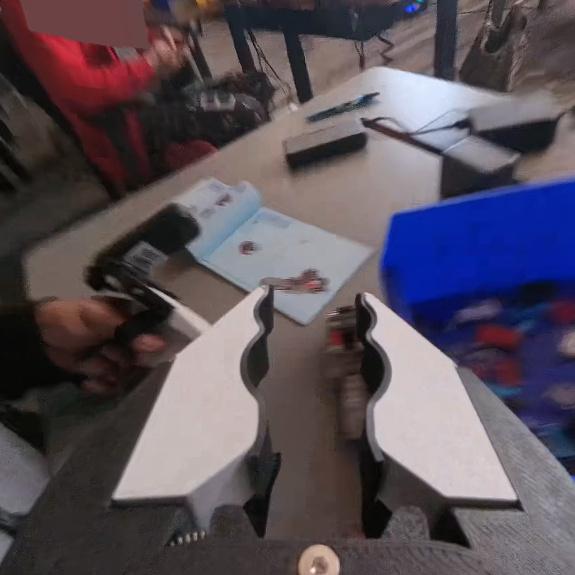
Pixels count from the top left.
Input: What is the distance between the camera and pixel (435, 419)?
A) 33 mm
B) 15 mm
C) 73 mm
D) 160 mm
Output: C
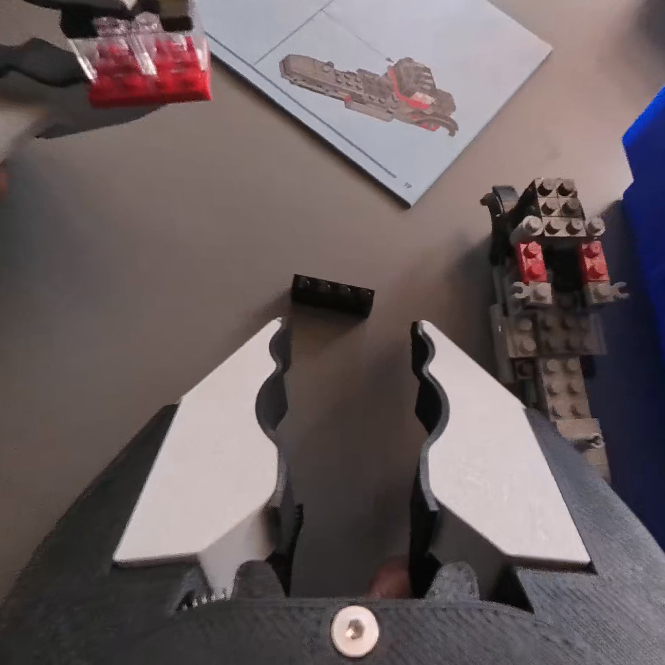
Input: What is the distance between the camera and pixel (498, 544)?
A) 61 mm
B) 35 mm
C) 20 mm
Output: A
